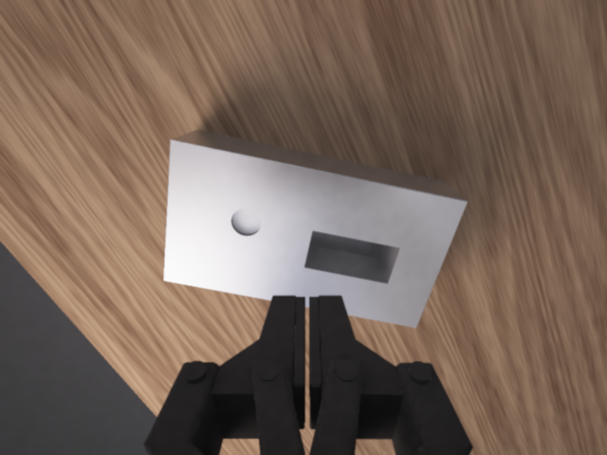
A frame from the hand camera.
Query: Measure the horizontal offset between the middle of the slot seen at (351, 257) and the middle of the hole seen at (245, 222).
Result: 2.5 inches.
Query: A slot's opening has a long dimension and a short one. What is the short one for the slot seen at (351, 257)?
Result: 1.0 inches.
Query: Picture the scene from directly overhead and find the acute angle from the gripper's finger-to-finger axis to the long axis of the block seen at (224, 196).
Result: 12 deg.
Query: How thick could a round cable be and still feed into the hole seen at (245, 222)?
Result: 0.7 inches.
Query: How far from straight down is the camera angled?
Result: 23 deg.
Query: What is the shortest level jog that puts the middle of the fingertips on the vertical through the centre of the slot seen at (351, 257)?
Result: 1.6 inches.
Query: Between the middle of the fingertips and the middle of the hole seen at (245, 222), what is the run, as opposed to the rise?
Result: 1.5 inches.
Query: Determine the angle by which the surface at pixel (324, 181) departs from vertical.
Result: 90 deg.
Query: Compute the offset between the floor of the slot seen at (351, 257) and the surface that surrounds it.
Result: 1.3 inches.
